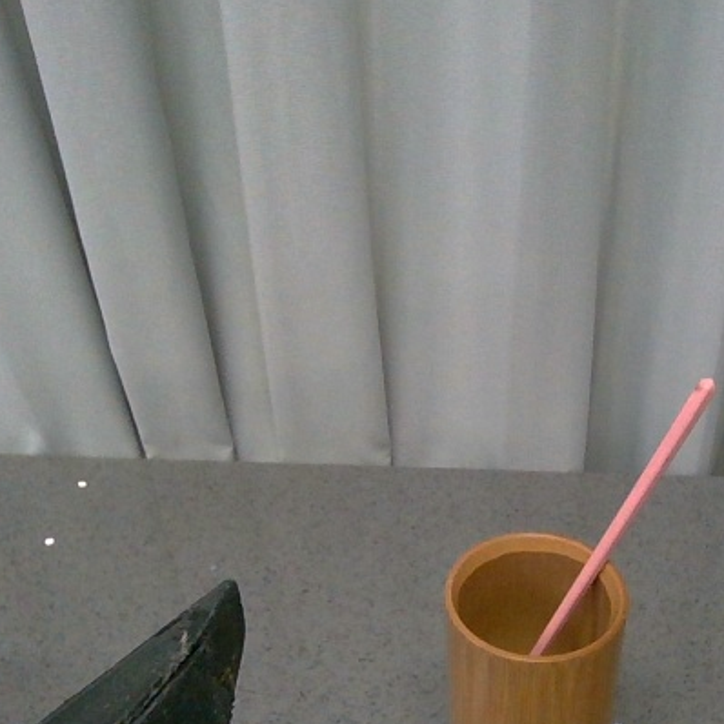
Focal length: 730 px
If the gripper were to line up with the wooden holder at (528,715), would it shift left or right? Return JSON.
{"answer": "right"}
From the fingertips, how far forward (along the gripper axis) is the wooden holder (centimeters)? Return JSON.
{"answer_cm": 12.6}
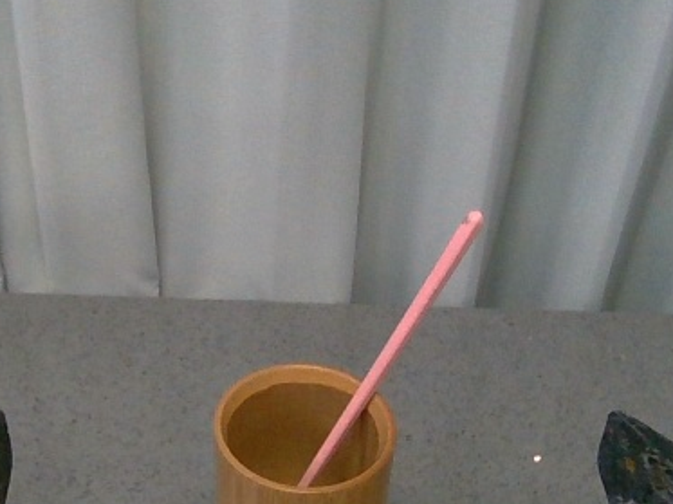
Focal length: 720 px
If the gripper were to line up with the salmon-pink chopstick, would it shift left or right? Return JSON.
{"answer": "right"}
From the fingertips, how far forward (along the gripper axis) is the salmon-pink chopstick (centimeters)? Return JSON.
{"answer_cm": 19.1}
